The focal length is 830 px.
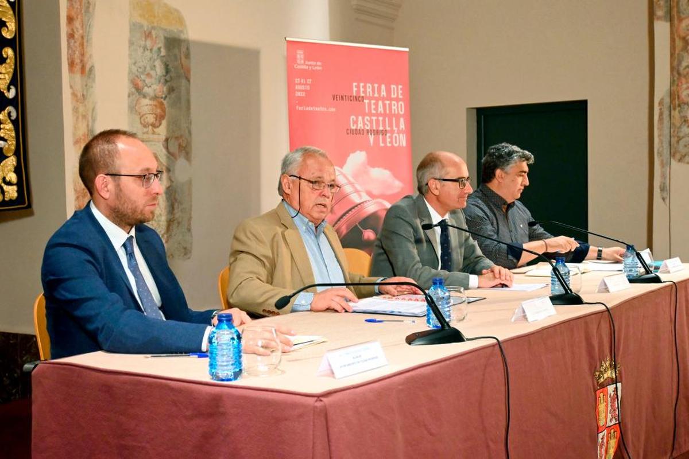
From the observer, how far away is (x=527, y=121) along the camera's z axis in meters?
6.89

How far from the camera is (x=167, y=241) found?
16.9ft

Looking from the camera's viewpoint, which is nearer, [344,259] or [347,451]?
[347,451]

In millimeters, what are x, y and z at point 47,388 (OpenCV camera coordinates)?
(-707, 380, 1989)

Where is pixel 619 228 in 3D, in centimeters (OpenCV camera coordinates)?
(207, -1, 627)

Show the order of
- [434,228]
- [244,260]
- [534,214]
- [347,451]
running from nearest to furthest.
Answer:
[347,451], [244,260], [434,228], [534,214]

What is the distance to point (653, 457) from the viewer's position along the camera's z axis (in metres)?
2.87

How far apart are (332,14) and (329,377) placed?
5.23m

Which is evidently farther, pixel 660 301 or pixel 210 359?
pixel 660 301

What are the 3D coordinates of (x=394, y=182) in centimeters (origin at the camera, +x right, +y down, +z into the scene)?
(35, -33, 588)

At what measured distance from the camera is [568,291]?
2.83 meters

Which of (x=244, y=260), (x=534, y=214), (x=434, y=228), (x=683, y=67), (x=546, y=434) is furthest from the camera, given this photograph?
(x=534, y=214)

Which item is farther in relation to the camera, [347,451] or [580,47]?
[580,47]

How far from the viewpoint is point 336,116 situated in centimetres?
555

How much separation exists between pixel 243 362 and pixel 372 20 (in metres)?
5.59

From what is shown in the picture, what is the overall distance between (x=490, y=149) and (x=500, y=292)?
1.71m

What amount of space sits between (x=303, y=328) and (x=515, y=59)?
4805mm

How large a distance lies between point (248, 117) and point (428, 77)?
204 cm

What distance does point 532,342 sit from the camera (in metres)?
2.27

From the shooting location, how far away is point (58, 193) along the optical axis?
4391mm

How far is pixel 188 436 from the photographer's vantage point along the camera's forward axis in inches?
68.6

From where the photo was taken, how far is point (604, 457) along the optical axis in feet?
8.40

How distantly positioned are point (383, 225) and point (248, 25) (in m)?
2.62
